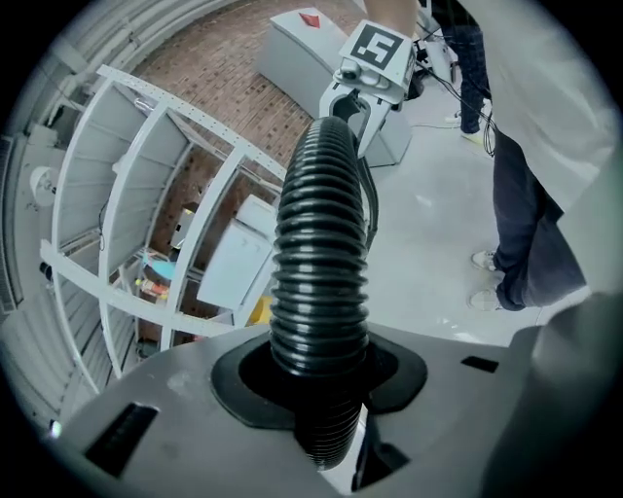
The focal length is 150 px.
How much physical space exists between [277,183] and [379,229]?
0.94 meters

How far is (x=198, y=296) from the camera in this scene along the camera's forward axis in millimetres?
628

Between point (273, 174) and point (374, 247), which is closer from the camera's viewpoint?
point (374, 247)

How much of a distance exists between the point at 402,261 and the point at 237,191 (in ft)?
4.37

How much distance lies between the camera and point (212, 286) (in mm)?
656

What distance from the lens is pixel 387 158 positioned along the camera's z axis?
1.14 meters

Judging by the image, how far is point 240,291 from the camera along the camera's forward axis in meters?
0.75

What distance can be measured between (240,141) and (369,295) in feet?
3.54

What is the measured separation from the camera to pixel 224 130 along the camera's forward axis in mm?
442

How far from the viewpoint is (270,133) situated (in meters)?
1.05

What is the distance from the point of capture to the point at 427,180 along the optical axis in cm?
88.2

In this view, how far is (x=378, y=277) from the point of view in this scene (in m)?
0.91

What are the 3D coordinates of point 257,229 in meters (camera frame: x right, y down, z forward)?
(-0.339, -0.111, 0.818)

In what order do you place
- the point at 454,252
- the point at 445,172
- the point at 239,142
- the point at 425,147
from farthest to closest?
1. the point at 425,147
2. the point at 445,172
3. the point at 454,252
4. the point at 239,142

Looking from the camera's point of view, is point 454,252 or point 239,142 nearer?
point 239,142

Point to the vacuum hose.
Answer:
(321, 283)

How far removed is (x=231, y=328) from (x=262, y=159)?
3.109 feet

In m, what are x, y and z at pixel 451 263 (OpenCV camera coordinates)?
(0.718, 0.080, 0.623)
